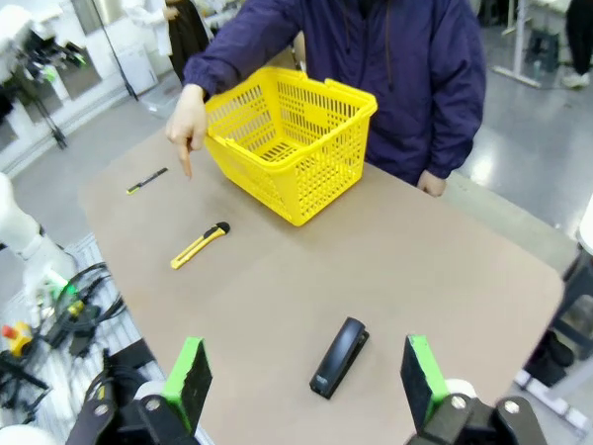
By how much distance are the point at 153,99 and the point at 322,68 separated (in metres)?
3.28

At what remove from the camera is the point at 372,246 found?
0.64m

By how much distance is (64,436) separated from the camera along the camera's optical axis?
1.992 ft

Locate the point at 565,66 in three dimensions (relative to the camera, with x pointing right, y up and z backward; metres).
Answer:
(2.865, 1.694, -2.795)

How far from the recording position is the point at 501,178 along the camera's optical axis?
6.240 feet

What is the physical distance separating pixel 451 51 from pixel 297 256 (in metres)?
0.48

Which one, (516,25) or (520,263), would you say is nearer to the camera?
(520,263)

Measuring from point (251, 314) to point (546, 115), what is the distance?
9.235 ft

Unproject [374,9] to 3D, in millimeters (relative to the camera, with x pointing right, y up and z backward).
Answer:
(145, 404, -586)

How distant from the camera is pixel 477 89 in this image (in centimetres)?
60.5

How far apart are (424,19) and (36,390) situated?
124.0cm

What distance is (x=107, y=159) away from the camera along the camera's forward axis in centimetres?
296.0

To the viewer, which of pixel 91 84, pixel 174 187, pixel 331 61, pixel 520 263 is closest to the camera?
pixel 520 263

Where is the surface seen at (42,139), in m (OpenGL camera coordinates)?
(-3.084, 1.027, -3.523)

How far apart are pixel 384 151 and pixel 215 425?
25.36 inches

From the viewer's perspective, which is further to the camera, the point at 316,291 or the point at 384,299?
the point at 316,291

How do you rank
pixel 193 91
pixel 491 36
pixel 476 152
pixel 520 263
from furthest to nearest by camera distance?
pixel 491 36, pixel 476 152, pixel 193 91, pixel 520 263

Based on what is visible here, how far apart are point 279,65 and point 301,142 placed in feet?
5.02

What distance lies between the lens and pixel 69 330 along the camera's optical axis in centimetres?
77.4

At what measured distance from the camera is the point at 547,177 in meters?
1.83

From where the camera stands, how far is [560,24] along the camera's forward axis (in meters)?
3.38

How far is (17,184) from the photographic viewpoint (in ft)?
10.70

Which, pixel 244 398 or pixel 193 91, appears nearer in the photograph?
pixel 244 398
